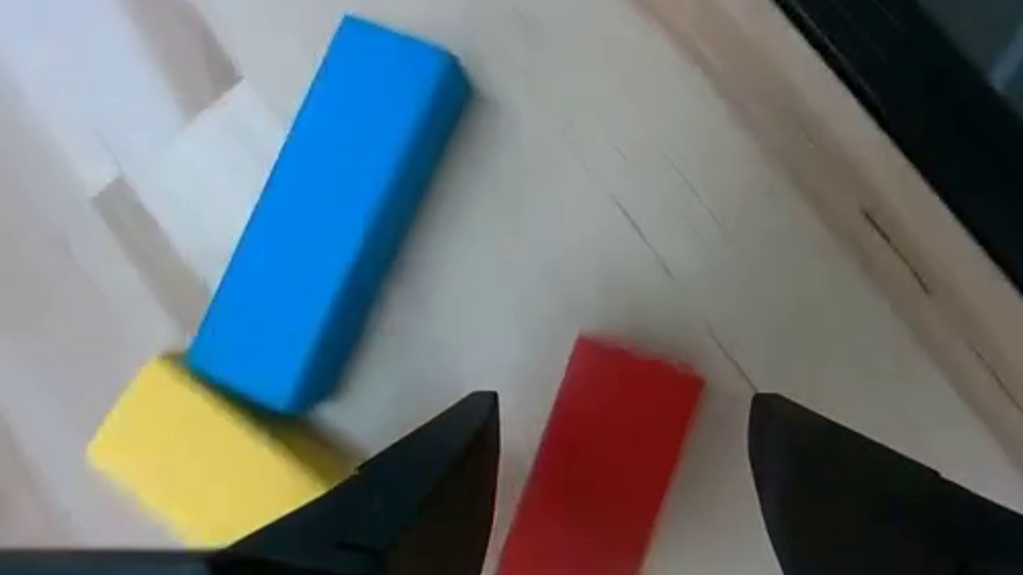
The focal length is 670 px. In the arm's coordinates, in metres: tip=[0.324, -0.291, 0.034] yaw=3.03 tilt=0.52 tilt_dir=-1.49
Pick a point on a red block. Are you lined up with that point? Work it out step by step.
Red block: pixel (594, 477)
Going straight down, the gripper lands at: (631, 424)
Gap right in the picture ≈ -0.007 m
Gap up in the picture ≈ -0.010 m
Picture right, in the arm's axes = (cos(yaw), sin(yaw)) = (cos(3.03), sin(3.03)) = (-0.994, 0.111)
Picture up, in the arm's axes = (-sin(yaw), cos(yaw)) = (-0.111, -0.994)
Move = gap right × picture right + gap up × picture up = -0.007 × (-0.994, 0.111) + (-0.010) × (-0.111, -0.994) = (0.008, 0.009) m
New position = tip + move = (0.324, -0.291) + (0.008, 0.009) = (0.332, -0.282) m
Distance to move = √(0.008² + 0.009²) = 0.012 m
Lined up (within 0.02 m)? 0.012 < 0.02, so yes
